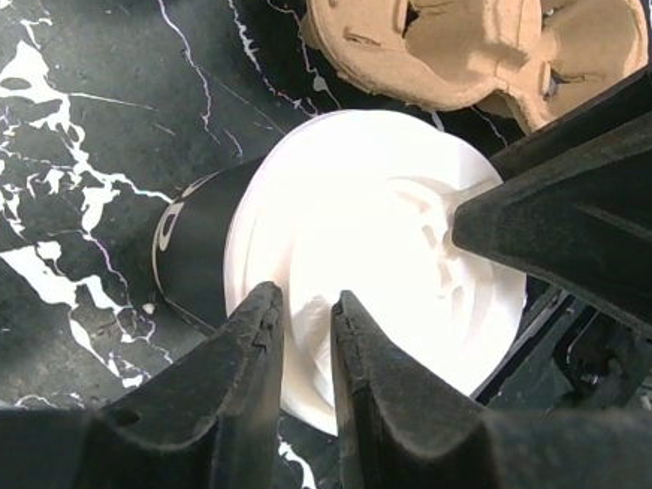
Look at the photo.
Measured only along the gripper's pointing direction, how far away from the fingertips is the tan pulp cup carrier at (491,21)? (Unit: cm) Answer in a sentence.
Along the gripper's pointing direction, the tan pulp cup carrier at (491,21) lies ahead of the fingertips by 16.7 cm.
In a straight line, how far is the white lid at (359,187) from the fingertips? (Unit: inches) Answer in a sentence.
The white lid at (359,187) is located 1.3 in from the end effector's fingertips.
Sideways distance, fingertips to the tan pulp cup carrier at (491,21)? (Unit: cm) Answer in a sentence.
The side offset from the fingertips to the tan pulp cup carrier at (491,21) works out to 8.0 cm to the right.
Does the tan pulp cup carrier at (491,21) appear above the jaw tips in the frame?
Yes.
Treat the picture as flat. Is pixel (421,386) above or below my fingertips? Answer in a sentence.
Pixel (421,386) appears below the fingertips in the picture.
